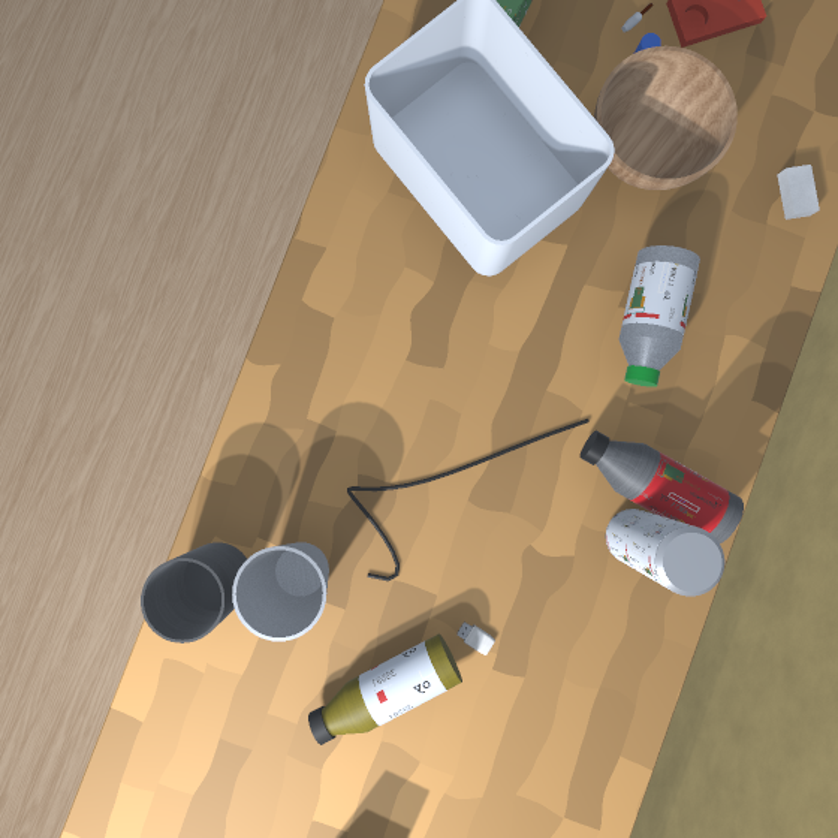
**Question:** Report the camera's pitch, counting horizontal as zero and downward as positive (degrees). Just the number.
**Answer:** 88

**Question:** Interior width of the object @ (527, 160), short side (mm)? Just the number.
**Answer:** 130

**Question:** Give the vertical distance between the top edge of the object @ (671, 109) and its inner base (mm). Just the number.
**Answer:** 55

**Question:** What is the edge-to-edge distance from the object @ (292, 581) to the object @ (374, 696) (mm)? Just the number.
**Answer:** 79

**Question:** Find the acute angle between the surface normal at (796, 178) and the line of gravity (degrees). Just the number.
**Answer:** 1

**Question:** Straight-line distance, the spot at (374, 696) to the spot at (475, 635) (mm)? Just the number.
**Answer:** 109

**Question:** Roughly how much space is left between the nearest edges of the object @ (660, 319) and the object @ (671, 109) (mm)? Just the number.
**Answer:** 54

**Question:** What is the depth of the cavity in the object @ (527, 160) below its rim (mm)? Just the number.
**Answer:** 91

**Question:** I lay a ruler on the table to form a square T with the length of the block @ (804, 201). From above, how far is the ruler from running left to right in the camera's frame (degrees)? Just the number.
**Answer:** 7

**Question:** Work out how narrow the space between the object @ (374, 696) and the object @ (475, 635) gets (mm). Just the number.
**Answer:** 13

